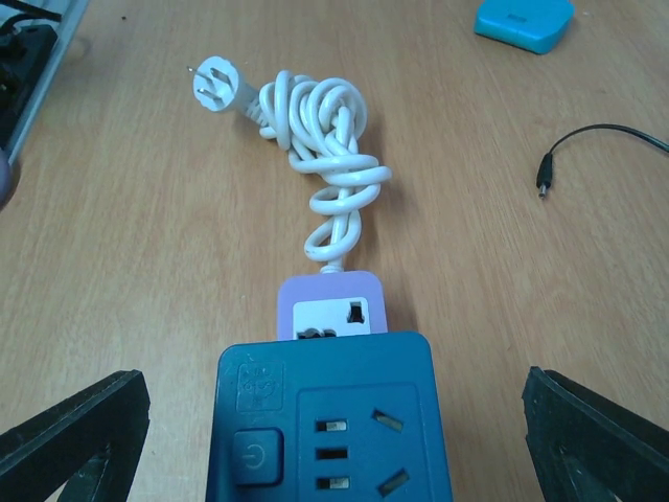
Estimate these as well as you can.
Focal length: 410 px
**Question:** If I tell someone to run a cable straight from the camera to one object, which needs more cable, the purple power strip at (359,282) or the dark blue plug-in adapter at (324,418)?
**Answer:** The purple power strip

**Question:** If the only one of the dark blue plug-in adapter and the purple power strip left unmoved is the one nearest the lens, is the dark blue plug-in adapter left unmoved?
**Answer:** Yes

